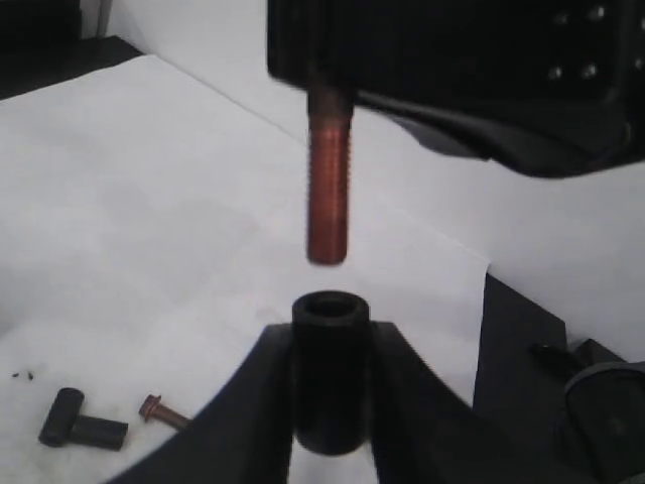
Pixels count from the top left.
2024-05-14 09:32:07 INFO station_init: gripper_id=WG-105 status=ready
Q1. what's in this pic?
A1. A close-up of a reddish threaded rod hanging over an open black cylinder, with a white surface and a few loose parts behind.

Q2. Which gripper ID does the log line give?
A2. WG-105

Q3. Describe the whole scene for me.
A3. A reddish threaded rod points down from a dark gripper part, above an open-topped black cylinder held between dark, blurry fingers. Behind them is a white-covered surface with a black T-shaped piece and a reddish bolt lying on it. More dark equipment sits at the right edge.

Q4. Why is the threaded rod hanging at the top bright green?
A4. It isn't green, it's a reddish copper colour.

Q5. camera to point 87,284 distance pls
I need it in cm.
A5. Its depth is about 41.7 centimetres.

